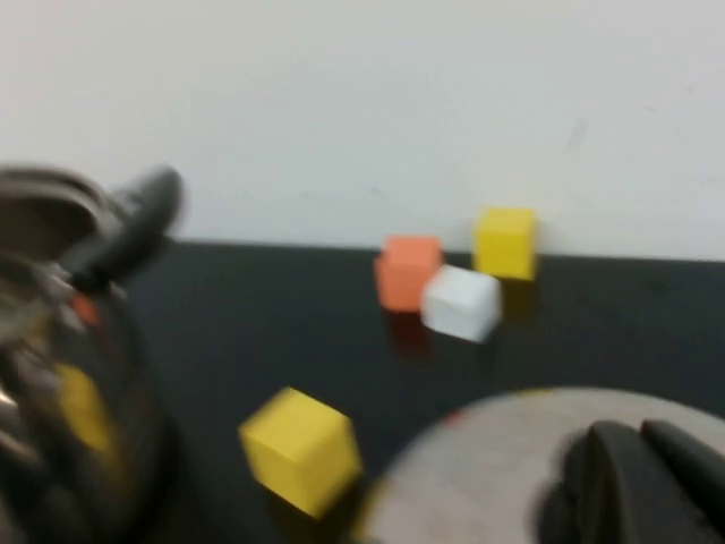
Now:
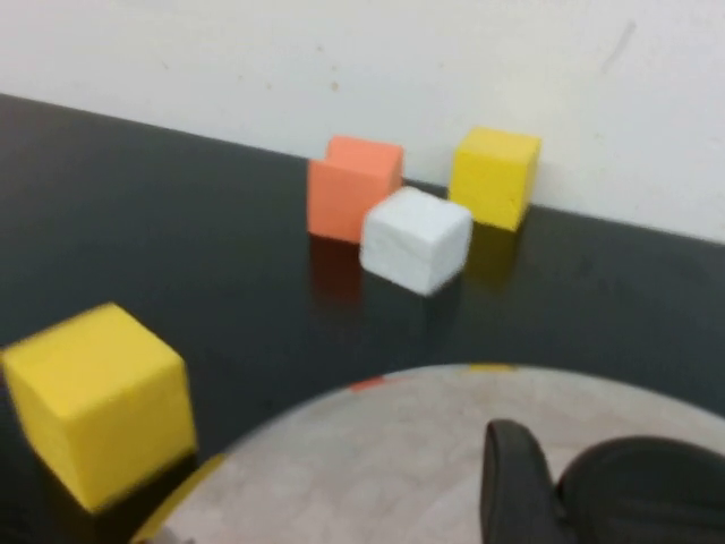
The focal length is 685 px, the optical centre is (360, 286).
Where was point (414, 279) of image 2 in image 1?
[464, 331]
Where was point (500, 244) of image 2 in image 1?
[520, 292]
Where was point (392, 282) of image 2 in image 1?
[450, 335]
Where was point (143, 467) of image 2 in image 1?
[333, 484]
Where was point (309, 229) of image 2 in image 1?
[383, 305]
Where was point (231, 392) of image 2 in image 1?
[366, 431]
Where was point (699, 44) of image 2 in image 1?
[632, 131]
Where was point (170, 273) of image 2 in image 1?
[300, 357]
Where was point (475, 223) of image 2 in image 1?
[500, 280]
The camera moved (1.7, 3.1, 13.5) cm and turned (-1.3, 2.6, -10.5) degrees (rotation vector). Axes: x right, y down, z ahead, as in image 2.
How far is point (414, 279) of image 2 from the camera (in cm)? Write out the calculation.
Same point in image 1: (464, 331)
Lens distortion: small
Without the rotation = (464, 331) rotated by (1.3, -2.6, 10.5) degrees = (424, 331)
Parallax in y = 331 - 279 = 52 px
Pixels from centre = 331 - 286 = 45 px
Depth = (focal length × move down - pixels from centre × move ahead) / parallax = (685 × 3.1 - 45 × 13.5) / 52 = (2123.5 - 607.5) / 52 = 1516 / 52 = 29.2 cm
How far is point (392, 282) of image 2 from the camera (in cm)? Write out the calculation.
Same point in image 1: (450, 335)
Lens distortion: small
Without the rotation = (450, 335) rotated by (1.3, -2.6, 10.5) degrees = (410, 332)
Parallax in y = 332 - 282 = 50 px
Pixels from centre = 332 - 286 = 46 px
Depth = (focal length × move down - pixels from centre × move ahead) / parallax = (685 × 3.1 - 46 × 13.5) / 50 = (2123.5 - 621) / 50 = 1502.5 / 50 = 30.1 cm
